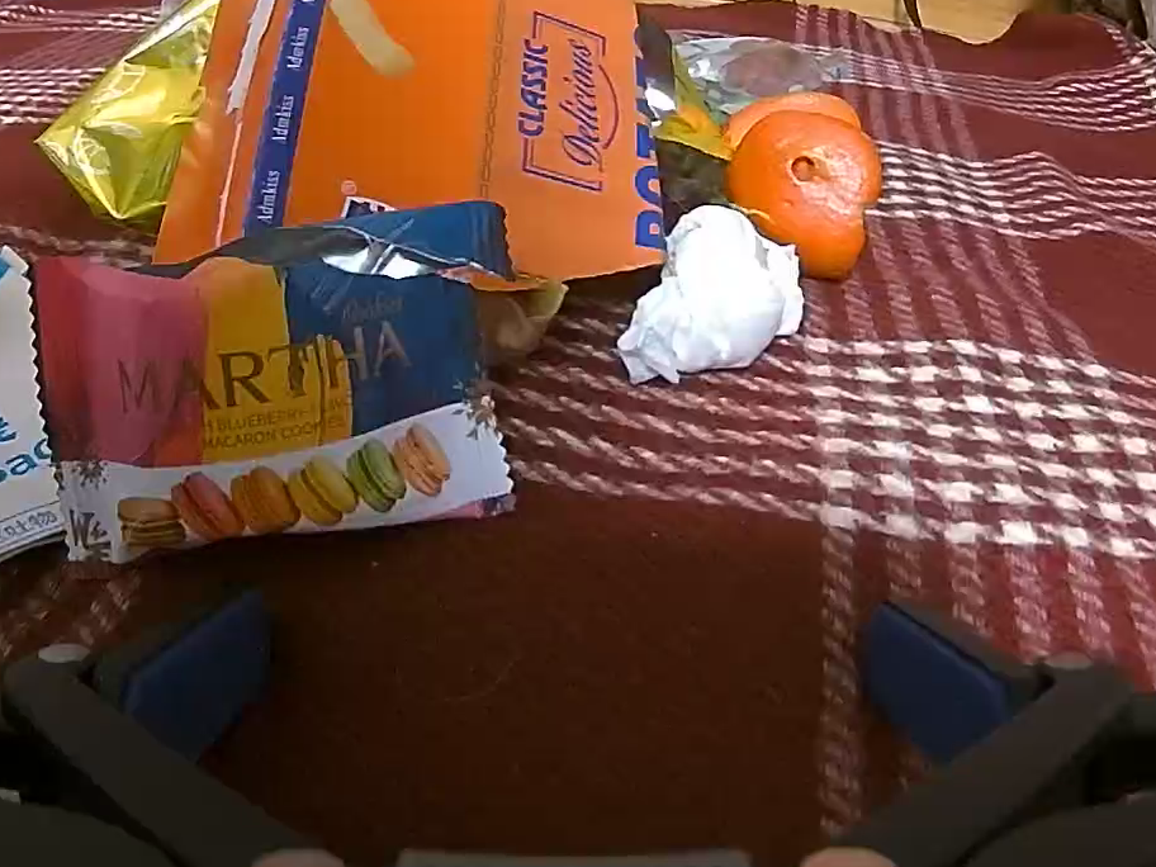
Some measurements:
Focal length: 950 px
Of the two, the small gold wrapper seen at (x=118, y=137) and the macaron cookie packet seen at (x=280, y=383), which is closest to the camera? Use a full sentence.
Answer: In the comparison between the small gold wrapper seen at (x=118, y=137) and the macaron cookie packet seen at (x=280, y=383), the closer to the camera is the macaron cookie packet.
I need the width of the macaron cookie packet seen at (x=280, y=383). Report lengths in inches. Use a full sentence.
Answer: The real-world width of the macaron cookie packet seen at (x=280, y=383) is close to 2.0 inches.
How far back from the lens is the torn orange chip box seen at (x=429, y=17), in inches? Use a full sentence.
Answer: From the lens, the torn orange chip box seen at (x=429, y=17) is about 8.1 inches away.
